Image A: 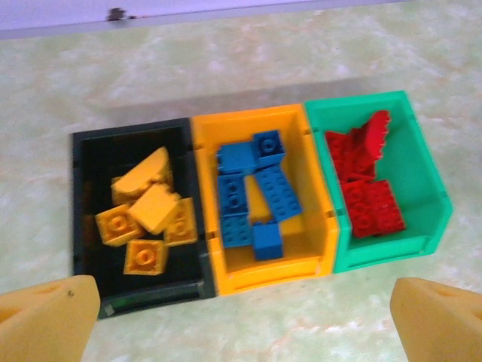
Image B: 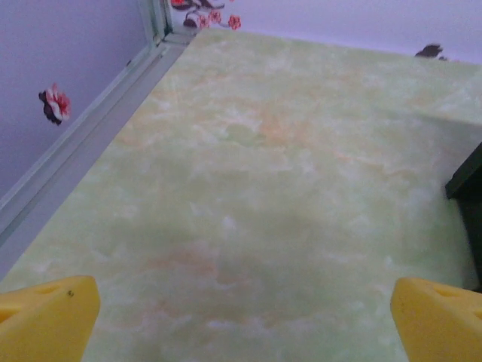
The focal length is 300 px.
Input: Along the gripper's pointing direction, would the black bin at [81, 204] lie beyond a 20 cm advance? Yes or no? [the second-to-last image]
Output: No
